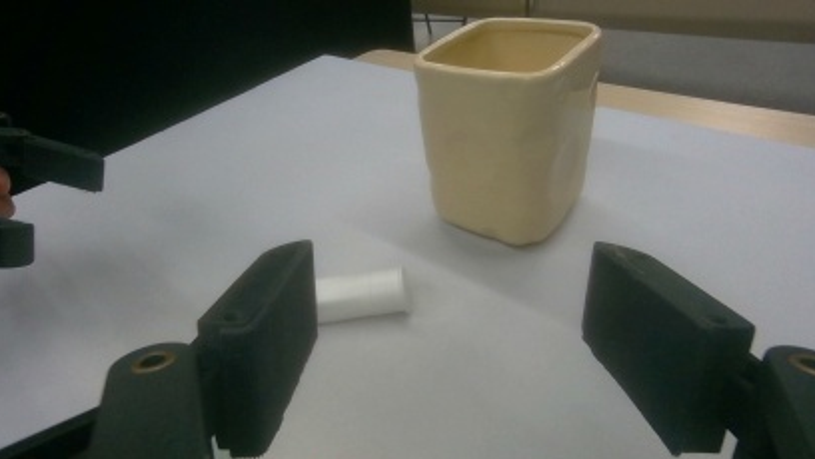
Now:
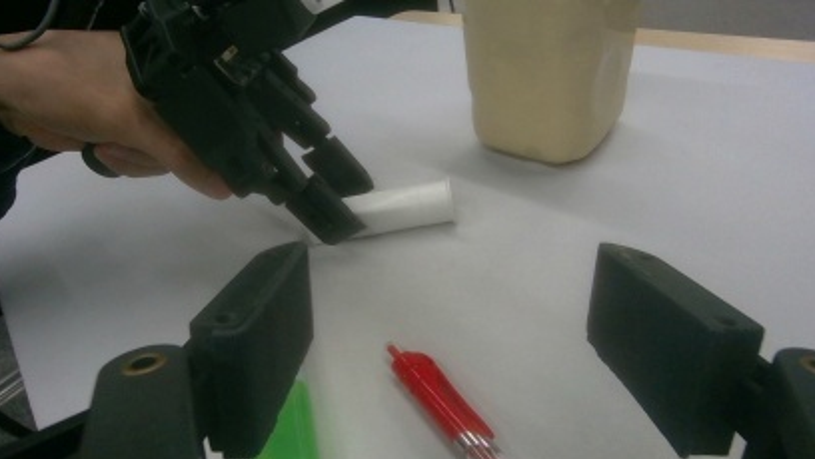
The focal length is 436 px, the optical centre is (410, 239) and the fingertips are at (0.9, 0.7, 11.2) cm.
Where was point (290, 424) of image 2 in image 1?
out of view
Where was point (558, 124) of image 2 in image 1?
[516, 210]
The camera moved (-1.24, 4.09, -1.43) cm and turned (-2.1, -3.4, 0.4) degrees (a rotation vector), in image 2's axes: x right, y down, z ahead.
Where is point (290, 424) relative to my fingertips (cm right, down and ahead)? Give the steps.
Same point in image 1: out of view, so can't triangulate
Depth ≈ 16.5 cm
Right of the camera = (x - centre x) * depth / focal length = (290 - 410) * 16.5 / 436 = -4.5 cm
Down from the camera = (y - centre y) * depth / focal length = (424 - 239) * 16.5 / 436 = 7.0 cm
From the fingertips = (right, down, depth) - fingertips = (-4.5, 7.0, 16.5) - (0.9, 0.7, 11.2) = (-5.4, 6.3, 5.3) cm
Between the fingers? no
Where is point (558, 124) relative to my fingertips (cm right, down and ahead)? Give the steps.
Same point in image 1: (516, 210)
Lens distortion: small
With the camera's turn undone = (516, 210) rotated by (2.1, 3.4, -0.4) degrees = (544, 192)
Parallax in y = 192 - 124 = 68 px
Pixels from centre = 192 - 239 = -47 px
Depth = (focal length * move down - pixels from centre * move ahead) / parallax = (436 * 4.09 - (-47) * (-1.43)) / 68 = (1783.24 - 67.21) / 68 = 1716.03 / 68 = 25.2 cm
Right of the camera = (x - centre x) * depth / focal length = (558 - 410) * 25.2 / 436 = 8.6 cm
Down from the camera = (y - centre y) * depth / focal length = (124 - 239) * 25.2 / 436 = -6.6 cm
From the fingertips = (right, down, depth) - fingertips = (8.6, -6.6, 25.2) - (0.9, 0.7, 11.2) = (7.7, -7.3, 14.0) cm
Between the fingers? no
